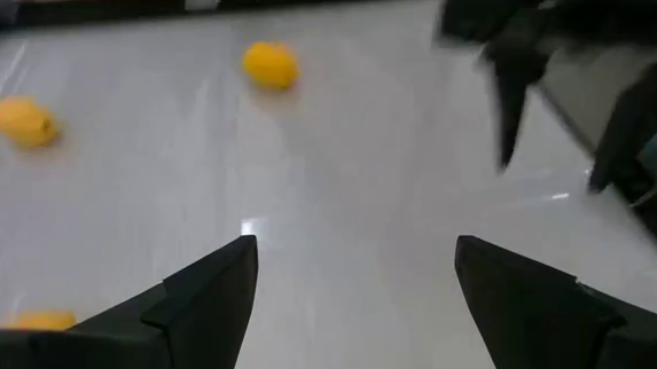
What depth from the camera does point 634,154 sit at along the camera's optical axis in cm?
21.9

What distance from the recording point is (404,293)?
1.020 feet

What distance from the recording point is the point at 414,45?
529 mm

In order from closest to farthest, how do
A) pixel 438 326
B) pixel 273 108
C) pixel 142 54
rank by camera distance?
pixel 438 326, pixel 273 108, pixel 142 54

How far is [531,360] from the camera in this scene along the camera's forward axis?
0.07 m

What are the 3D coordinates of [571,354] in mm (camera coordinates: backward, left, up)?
(-64, -42, -30)

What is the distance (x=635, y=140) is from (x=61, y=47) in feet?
2.17

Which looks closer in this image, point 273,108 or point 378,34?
point 273,108

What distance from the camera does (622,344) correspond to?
5.4 cm

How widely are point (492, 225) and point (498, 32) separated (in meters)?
0.19

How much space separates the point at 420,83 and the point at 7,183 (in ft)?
1.57

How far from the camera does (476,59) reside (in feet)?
1.67

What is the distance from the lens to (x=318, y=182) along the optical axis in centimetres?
38.2

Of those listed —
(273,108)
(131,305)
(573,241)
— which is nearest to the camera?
(131,305)

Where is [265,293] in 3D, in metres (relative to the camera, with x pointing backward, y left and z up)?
(-0.311, 0.053, -0.093)

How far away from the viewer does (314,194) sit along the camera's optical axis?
37.3 centimetres

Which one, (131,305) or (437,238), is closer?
(131,305)

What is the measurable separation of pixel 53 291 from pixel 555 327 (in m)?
0.37

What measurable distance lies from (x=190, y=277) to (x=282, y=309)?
24.2 centimetres

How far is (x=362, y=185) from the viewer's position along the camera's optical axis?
0.38 meters

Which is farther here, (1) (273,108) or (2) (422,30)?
(2) (422,30)

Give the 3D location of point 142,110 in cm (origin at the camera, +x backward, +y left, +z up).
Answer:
(-44.7, 22.4, 8.9)

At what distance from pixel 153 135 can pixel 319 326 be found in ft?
0.94
